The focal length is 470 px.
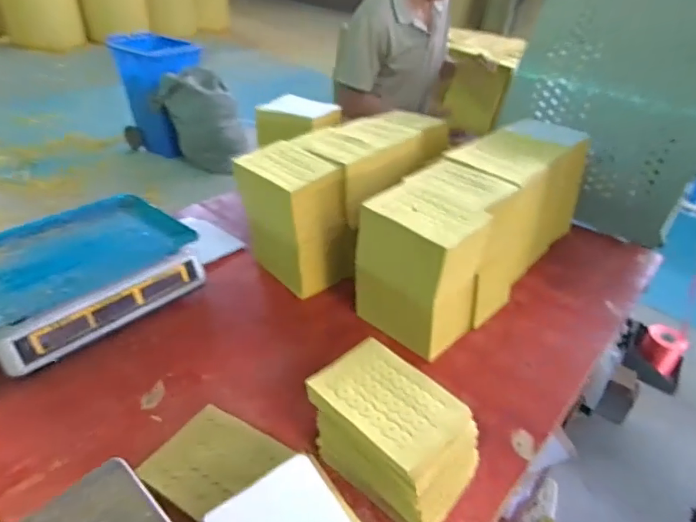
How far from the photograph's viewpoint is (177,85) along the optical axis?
104.81 inches

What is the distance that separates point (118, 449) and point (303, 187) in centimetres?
44.0

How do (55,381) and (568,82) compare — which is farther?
(568,82)

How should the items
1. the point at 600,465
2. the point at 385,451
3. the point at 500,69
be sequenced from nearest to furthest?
the point at 385,451, the point at 500,69, the point at 600,465

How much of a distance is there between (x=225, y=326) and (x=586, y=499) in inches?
56.89

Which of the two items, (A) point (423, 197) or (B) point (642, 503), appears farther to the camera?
(B) point (642, 503)

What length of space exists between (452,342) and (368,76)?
0.955 metres

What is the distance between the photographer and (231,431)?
0.613 meters

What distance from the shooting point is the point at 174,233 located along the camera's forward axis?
82.4cm

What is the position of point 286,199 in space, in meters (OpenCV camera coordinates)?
(-0.098, -0.098, 0.751)

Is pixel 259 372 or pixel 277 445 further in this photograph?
pixel 259 372

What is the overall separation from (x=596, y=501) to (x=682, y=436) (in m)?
0.386

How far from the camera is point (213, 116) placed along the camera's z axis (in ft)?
8.769

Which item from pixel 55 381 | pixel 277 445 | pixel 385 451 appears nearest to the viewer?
pixel 385 451

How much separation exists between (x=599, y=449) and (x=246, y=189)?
1.545 metres

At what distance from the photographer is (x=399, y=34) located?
1375 mm

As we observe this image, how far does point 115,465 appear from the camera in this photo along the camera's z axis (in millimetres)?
483

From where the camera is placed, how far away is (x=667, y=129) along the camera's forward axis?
0.960m

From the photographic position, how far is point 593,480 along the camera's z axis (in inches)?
61.10

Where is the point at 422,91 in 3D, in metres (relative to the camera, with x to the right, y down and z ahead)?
(0.242, -0.547, 1.501)

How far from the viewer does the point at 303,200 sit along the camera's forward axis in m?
0.759

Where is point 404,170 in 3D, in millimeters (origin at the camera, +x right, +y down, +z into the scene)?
(111, -176, 911)

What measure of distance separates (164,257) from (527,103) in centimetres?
89.7
